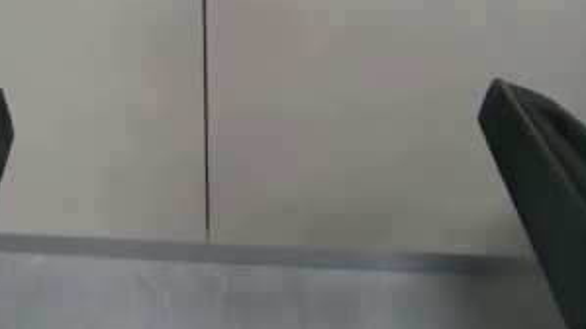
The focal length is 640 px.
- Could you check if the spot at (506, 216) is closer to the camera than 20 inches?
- No.
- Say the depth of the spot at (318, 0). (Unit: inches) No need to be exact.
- About 22 inches.
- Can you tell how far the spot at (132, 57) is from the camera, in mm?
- About 579 millimeters.
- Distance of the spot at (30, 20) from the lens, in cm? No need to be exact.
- About 54 centimeters.
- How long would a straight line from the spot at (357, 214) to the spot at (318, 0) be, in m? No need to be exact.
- About 0.30 meters.
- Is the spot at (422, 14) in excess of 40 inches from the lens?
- No.
